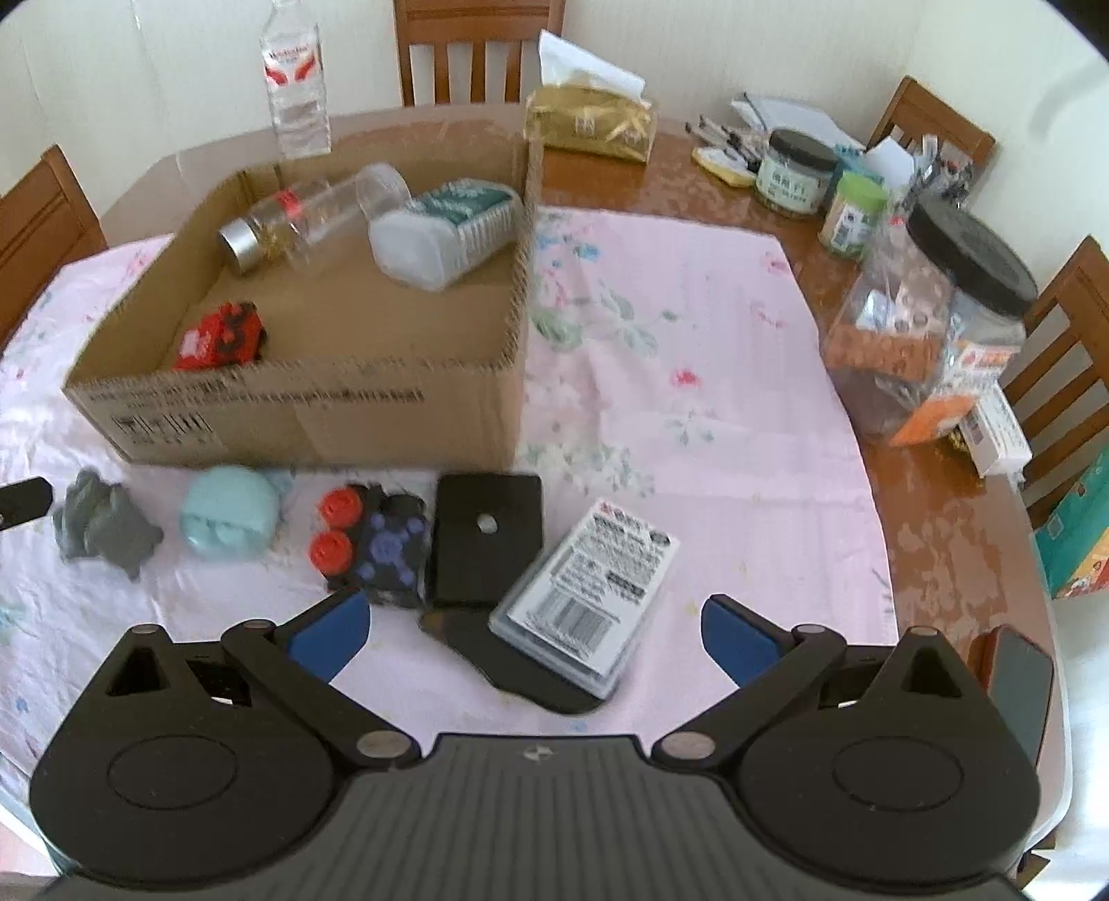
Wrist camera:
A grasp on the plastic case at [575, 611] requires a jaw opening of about 50 mm.
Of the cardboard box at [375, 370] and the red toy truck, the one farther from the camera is the red toy truck.
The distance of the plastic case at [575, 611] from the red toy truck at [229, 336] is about 232 mm.
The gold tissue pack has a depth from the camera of 421 mm.
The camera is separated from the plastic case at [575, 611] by 199 mm.
